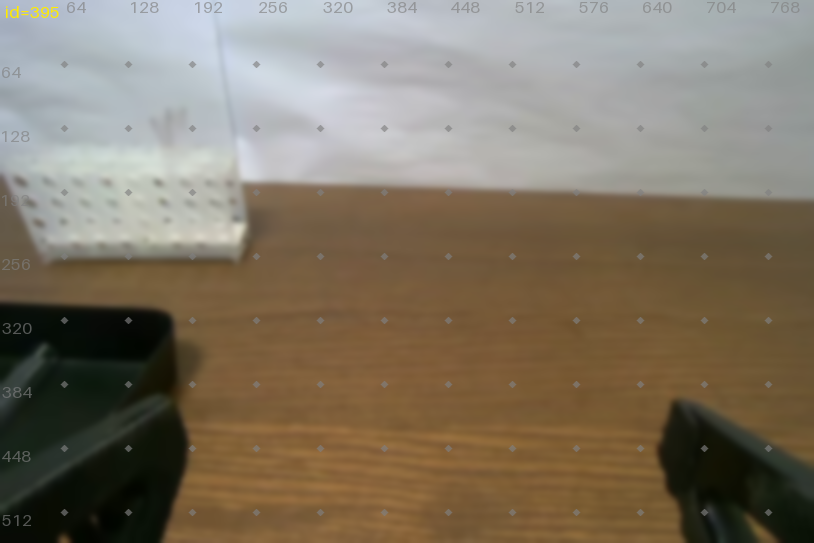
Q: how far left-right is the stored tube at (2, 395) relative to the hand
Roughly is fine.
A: 266 mm to the left
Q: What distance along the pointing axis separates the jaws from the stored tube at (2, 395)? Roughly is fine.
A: 156 mm
